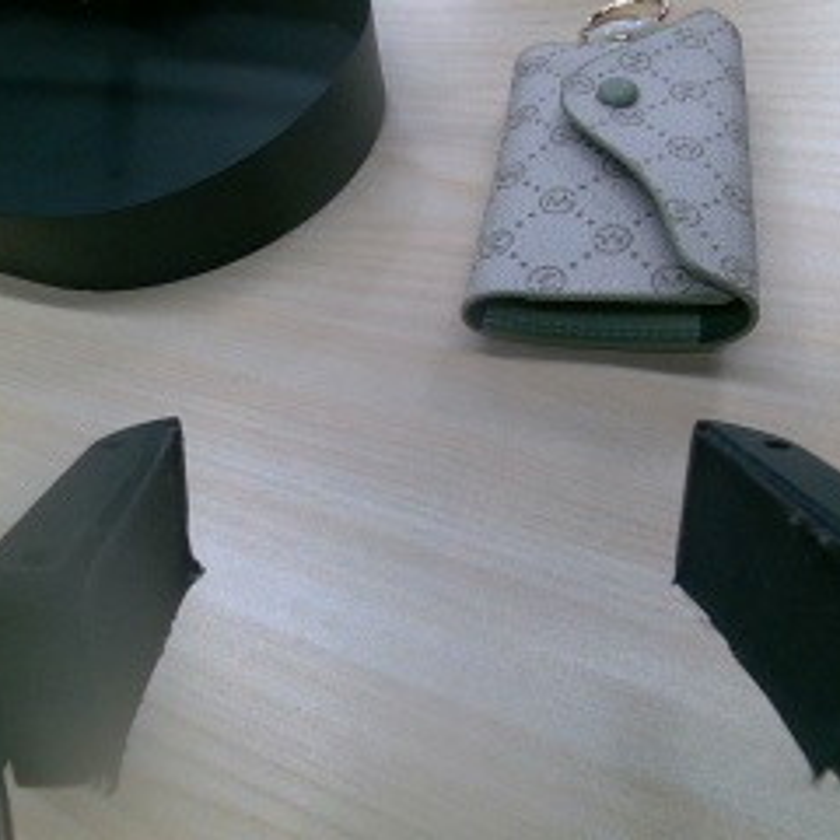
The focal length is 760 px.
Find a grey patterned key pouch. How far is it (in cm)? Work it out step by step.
Location: (617, 267)
Endpoints: (495, 180), (747, 180)
Apparent size = 747 - 495 = 252 px
Physical size ≈ 6.0 cm
Depth = focal length · physical size / apparent size = 760 · 6.0 / 252 = 18.1 cm
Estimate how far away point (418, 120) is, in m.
0.250
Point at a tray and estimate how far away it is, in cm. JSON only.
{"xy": [75, 145], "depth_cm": 27.6}
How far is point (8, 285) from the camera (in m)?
0.240
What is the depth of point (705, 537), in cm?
9.3
